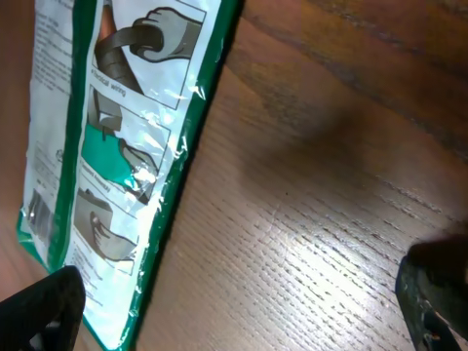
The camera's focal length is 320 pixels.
I need to line up with the packet at x=112, y=146. How far sideways?
[A] right by 5.7 centimetres [B] left by 5.7 centimetres
[B]
What distance along the pointing axis separates the jaws from the packet at x=112, y=146?
[A] 13.6 centimetres [B] 6.5 centimetres
[B]
